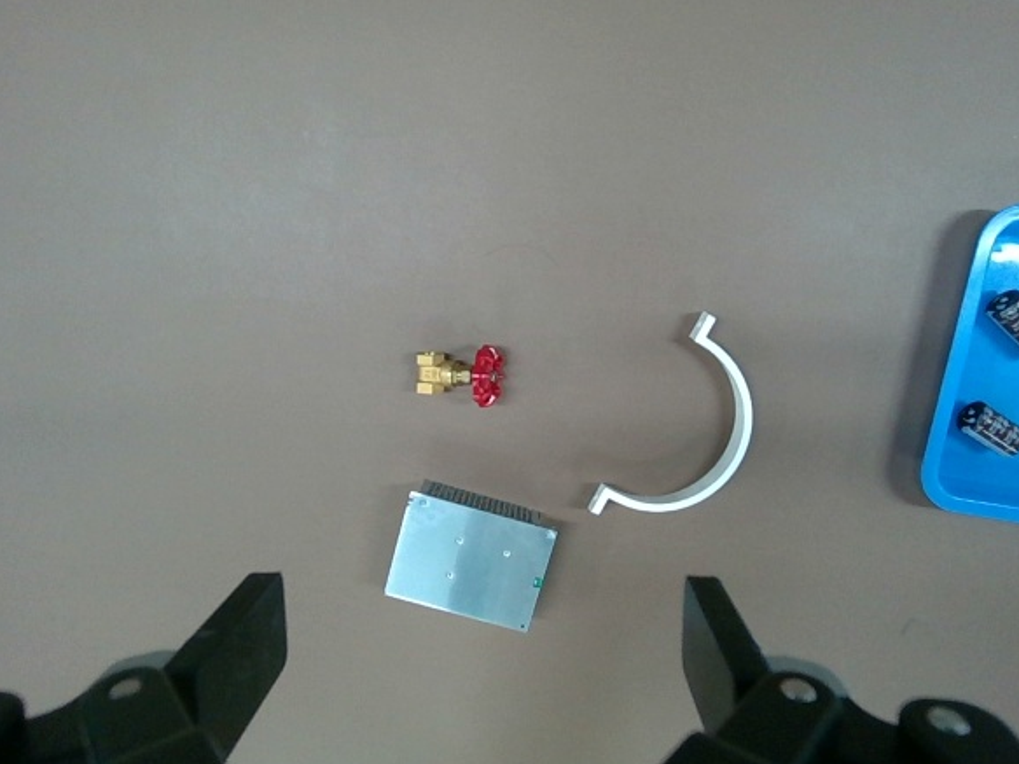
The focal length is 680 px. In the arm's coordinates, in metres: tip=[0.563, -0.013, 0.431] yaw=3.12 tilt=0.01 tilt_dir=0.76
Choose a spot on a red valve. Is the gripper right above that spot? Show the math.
Red valve: pixel (488, 371)
Where the gripper would land: (519, 379)
Gap right in the picture ≈ -0.025 m
Gap up in the picture ≈ 0.013 m
Picture right, in the arm's axes = (cos(yaw), sin(yaw)) = (cos(3.12), sin(3.12)) = (-1.000, 0.022)
Picture up, in the arm's axes = (-sin(yaw), cos(yaw)) = (-0.022, -1.000)
Move = gap right × picture right + gap up × picture up = -0.025 × (-1.000, 0.022) + 0.013 × (-0.022, -1.000) = (0.025, -0.014) m
New position = tip + move = (0.563, -0.013) + (0.025, -0.014) = (0.588, -0.027) m
Length of the move = √(0.025² + (-0.014)²) = 0.029 m
Lined up (within 0.02 m)? 0.029 ≥ 0.02, so no
